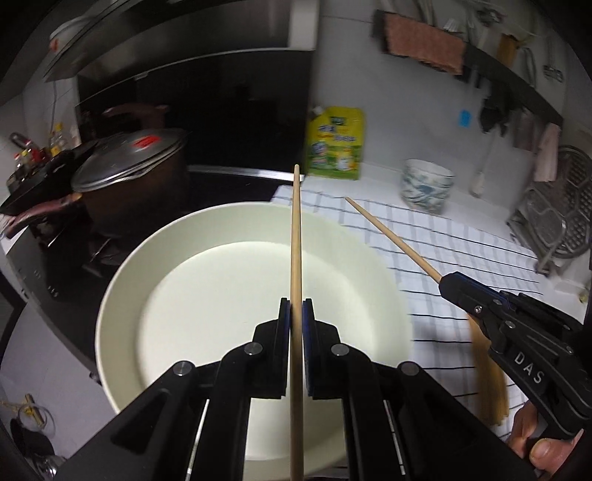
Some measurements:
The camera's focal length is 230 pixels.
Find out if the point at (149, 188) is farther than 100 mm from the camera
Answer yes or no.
Yes.
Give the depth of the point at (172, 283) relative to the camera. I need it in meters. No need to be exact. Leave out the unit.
0.24
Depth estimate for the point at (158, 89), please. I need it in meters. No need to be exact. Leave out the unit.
0.38
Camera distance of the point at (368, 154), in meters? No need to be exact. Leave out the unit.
0.50
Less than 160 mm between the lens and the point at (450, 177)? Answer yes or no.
No.
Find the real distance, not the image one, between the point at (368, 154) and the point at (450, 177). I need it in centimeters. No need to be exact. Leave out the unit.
21
